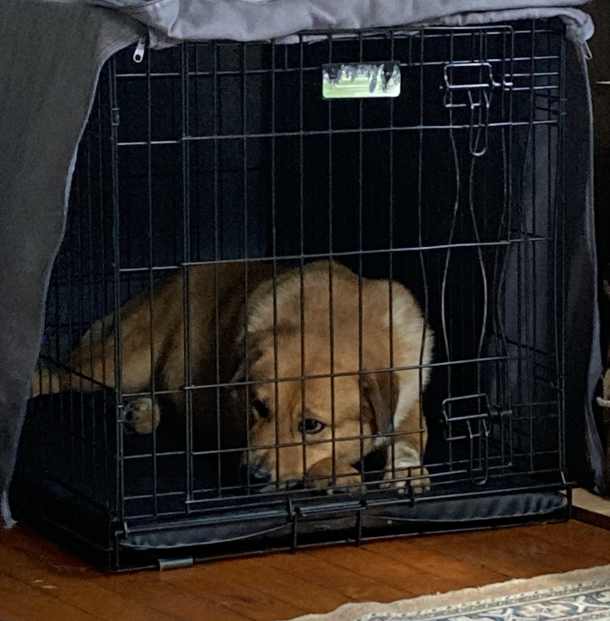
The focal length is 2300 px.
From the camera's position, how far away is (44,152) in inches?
199

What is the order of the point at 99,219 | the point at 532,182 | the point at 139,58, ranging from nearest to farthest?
the point at 139,58 < the point at 532,182 < the point at 99,219

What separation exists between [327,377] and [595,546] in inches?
30.4

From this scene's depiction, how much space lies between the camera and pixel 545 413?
6126 mm

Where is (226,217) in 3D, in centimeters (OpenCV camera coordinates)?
(-27, -33, 804)

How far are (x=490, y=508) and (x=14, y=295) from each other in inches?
53.5

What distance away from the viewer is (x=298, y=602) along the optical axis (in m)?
4.91

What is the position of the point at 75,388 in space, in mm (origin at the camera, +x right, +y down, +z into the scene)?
(-675, 231, 6781)

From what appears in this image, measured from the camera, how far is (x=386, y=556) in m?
5.44

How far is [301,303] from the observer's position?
18.8 feet

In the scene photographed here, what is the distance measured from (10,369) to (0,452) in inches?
9.4

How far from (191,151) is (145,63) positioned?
73 cm

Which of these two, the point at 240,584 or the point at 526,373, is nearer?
the point at 240,584

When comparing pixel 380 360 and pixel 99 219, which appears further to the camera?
pixel 99 219

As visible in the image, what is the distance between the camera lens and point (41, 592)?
5038mm

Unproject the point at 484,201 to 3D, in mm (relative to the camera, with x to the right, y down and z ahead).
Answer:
(480, -290, 6137)

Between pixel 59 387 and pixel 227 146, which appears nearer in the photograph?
pixel 59 387

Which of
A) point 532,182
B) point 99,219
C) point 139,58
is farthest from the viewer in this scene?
point 99,219

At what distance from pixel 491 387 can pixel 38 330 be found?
5.07 feet

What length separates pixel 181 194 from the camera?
776cm

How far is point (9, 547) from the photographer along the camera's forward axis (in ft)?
18.2

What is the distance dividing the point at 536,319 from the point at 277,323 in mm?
683

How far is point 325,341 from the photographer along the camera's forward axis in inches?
231
